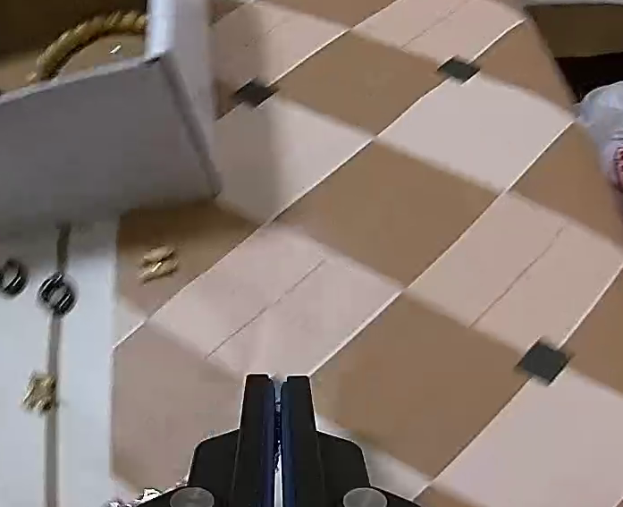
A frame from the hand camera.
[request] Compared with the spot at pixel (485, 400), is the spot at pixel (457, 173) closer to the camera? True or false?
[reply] false
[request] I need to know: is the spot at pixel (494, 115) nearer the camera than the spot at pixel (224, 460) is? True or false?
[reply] false
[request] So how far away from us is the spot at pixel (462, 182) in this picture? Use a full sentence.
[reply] Along the camera's viewing axis, the spot at pixel (462, 182) is 18.9 cm out.
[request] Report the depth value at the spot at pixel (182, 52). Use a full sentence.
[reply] Measured from the camera, the spot at pixel (182, 52) is 15.0 cm away.
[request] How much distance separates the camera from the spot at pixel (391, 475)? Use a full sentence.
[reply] The spot at pixel (391, 475) sits 15.0 cm from the camera.
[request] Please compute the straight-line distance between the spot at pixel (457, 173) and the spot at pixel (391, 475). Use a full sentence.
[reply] From the spot at pixel (457, 173) to the spot at pixel (391, 475) it is 10.5 cm.
